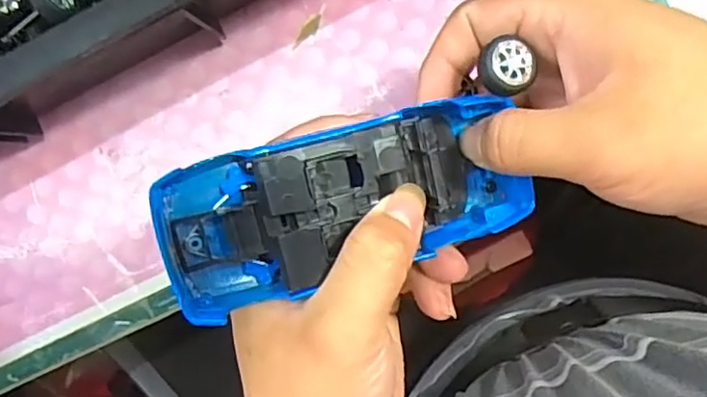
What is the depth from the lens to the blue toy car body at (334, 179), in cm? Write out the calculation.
Opposite edges: (152, 222), (513, 106)
Actual span parallel to the image plane ≈ 13.6 cm
Span in pixels = √((513 - 152)² + (222 - 106)²) = 379 px
Focal length ≈ 630 px
Distance from the camera = focal length · actual span / span in pixels = 630 · 13.6 / 379 = 22.6 cm
